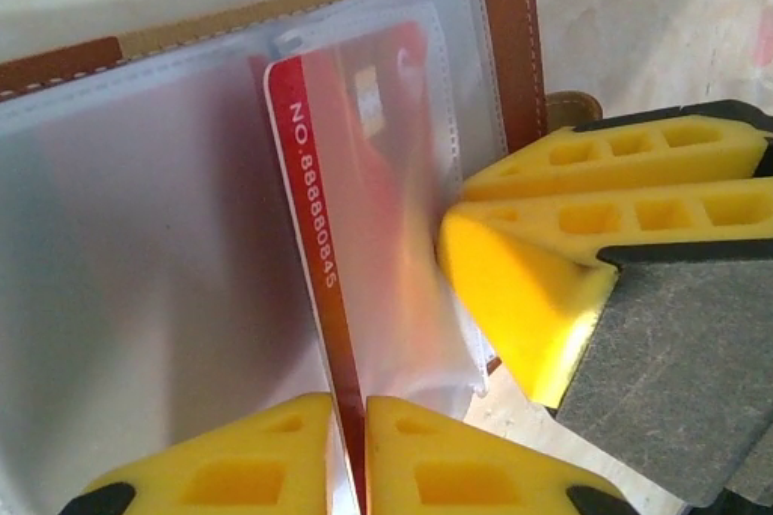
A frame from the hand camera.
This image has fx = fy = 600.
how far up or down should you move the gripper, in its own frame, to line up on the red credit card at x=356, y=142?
Up 1.5 inches
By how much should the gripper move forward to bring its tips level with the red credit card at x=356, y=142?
Approximately 1.0 inches
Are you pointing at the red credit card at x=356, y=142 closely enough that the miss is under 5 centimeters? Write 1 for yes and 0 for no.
1
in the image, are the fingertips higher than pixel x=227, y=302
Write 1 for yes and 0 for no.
0
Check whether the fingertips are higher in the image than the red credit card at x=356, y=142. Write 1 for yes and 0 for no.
0
